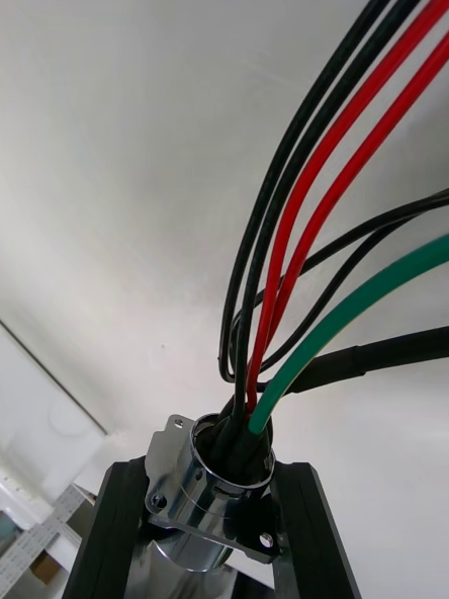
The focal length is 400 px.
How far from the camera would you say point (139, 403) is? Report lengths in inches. It's 11 in away.
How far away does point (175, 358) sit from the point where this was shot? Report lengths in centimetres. It's roughly 21 cm from the lens.
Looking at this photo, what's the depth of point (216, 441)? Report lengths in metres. Close to 0.10 m.
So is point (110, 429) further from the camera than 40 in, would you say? no
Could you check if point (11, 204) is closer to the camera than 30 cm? yes
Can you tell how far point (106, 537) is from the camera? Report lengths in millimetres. Its depth is about 78 mm.
